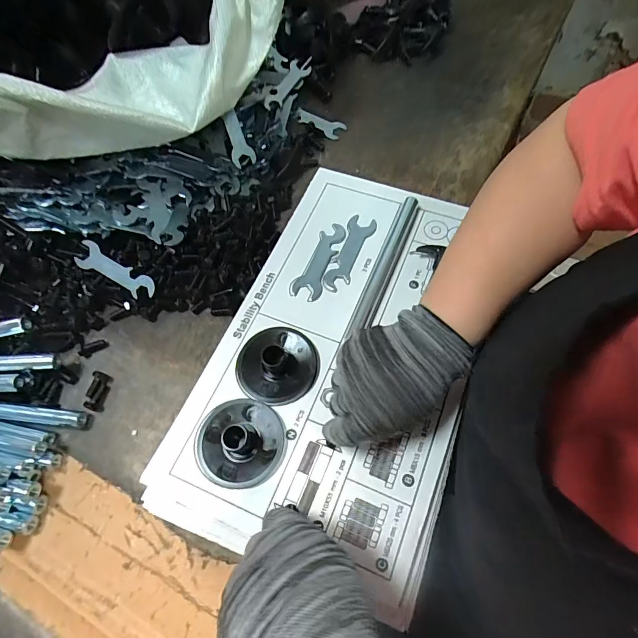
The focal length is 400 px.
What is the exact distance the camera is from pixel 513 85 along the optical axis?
0.552m

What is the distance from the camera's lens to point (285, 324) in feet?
1.247

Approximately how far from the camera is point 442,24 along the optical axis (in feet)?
1.980

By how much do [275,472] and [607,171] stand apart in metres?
0.317

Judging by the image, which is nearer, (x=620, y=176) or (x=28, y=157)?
(x=620, y=176)

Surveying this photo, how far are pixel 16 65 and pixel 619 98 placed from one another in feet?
1.873

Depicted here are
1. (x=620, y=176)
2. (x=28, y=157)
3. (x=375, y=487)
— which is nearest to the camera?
(x=620, y=176)

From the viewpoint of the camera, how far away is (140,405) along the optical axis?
1.225ft

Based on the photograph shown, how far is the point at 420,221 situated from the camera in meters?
0.424

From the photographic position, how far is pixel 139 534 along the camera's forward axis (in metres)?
0.327

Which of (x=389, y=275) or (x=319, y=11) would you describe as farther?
(x=319, y=11)

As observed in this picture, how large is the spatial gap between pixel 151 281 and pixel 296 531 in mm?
281

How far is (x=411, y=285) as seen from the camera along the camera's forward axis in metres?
0.393

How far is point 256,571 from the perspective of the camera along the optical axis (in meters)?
0.221

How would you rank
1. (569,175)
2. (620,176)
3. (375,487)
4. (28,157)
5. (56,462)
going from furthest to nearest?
(28,157) > (56,462) > (375,487) > (569,175) > (620,176)

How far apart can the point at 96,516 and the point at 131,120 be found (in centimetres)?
34.9

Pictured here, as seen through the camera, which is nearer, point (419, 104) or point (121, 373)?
point (121, 373)

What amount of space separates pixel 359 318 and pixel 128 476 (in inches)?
9.86

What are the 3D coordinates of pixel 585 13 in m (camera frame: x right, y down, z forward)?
(0.676, -0.771, 1.005)

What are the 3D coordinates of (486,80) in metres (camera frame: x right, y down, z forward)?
(0.236, -0.335, 0.559)

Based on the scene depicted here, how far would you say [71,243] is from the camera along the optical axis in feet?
1.456

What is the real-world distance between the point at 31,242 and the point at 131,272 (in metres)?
0.119

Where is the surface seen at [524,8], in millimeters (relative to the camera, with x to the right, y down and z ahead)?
(327, -492, 633)
